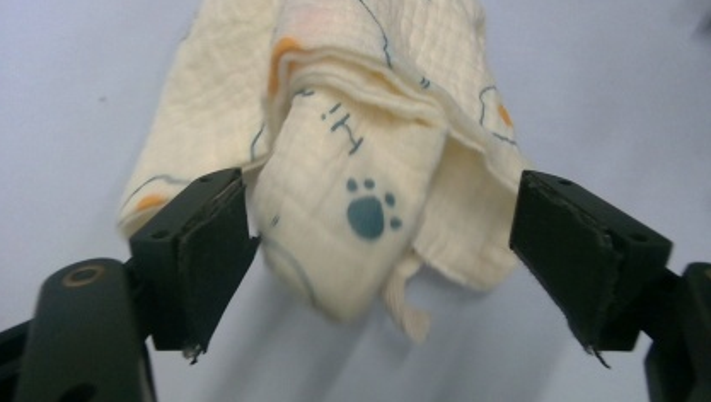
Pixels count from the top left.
The camera is separated from the surface at (275, 334) by 160 millimetres.
The distance from the surface at (500, 389) to the surface at (275, 334) is 101 millimetres.
Of the surface at (410, 172) and the surface at (587, 283), the more remote from the camera is the surface at (410, 172).
The estimated depth of the surface at (357, 300) from the camera is 99 millimetres.
In this image, the depth of the surface at (664, 67) is roughly 193 millimetres.
Given the surface at (500, 389) and the surface at (285, 68), the farther one from the lens is the surface at (500, 389).
The surface at (587, 283) and the surface at (664, 67) are 184 millimetres apart.
